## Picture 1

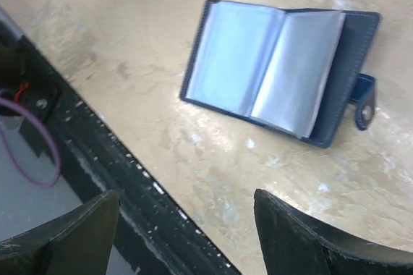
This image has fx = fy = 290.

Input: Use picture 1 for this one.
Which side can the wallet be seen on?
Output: right
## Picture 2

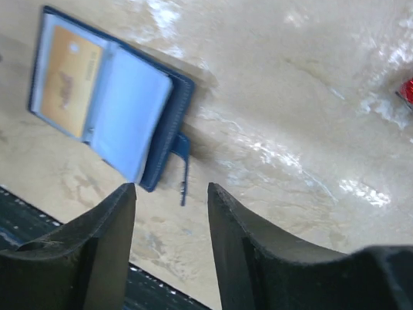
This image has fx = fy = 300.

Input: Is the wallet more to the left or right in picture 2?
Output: left
